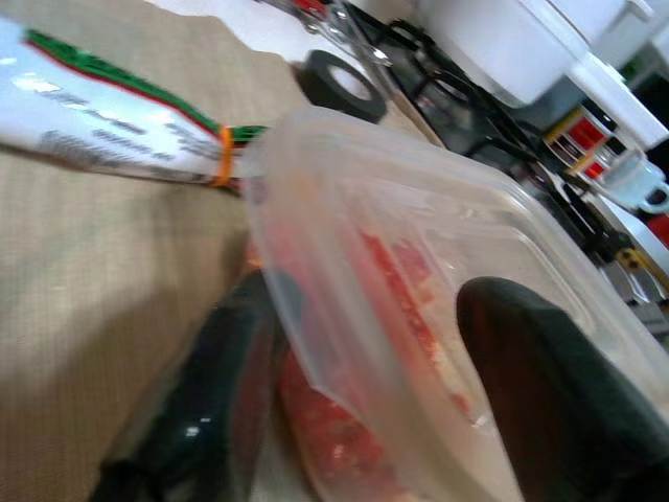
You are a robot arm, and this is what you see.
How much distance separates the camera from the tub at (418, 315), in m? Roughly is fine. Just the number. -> 0.13
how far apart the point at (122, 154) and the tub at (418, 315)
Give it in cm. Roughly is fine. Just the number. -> 11
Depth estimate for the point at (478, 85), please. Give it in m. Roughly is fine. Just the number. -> 0.47
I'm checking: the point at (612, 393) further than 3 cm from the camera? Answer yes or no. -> yes
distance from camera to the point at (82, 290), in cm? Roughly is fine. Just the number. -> 12
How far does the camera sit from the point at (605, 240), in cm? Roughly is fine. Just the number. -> 48
